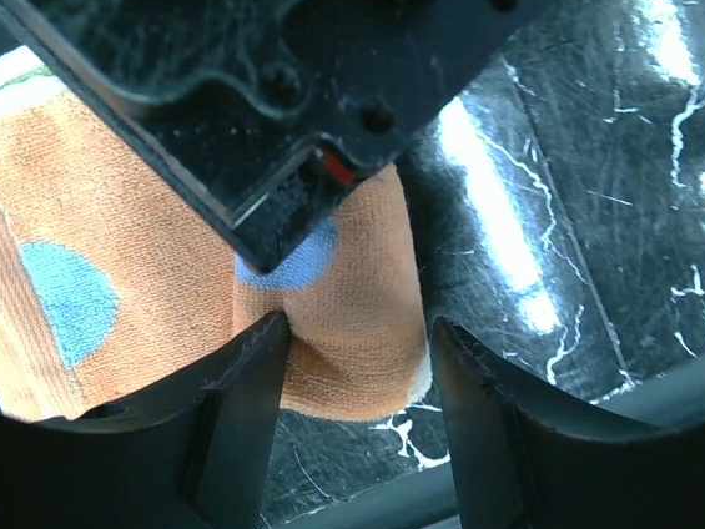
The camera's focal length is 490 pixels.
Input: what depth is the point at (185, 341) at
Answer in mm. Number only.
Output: 160
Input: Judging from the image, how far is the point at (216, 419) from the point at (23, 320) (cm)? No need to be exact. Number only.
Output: 11
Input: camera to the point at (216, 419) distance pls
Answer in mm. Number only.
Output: 87
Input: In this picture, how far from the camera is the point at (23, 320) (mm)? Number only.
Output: 156
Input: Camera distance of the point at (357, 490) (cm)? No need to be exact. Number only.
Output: 19
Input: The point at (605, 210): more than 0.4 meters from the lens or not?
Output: Nope.
